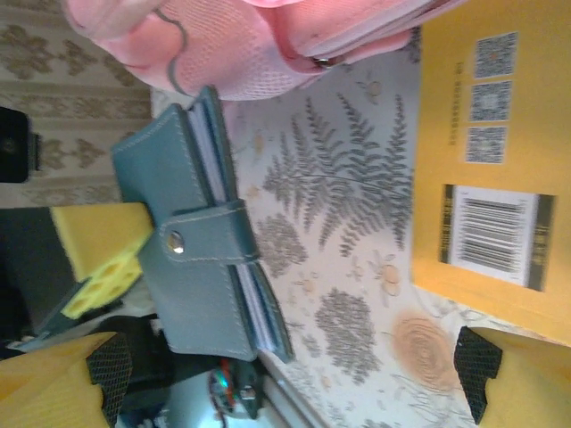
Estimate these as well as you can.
Query: Is the pixel column number of the orange-yellow book at <491, 160> lower than that of the image's centre column?
Result: no
Query: To centre the orange-yellow book at <491, 160> in a zoomed-in view, which direction should the image itself be dragged, left or right?
Result: left
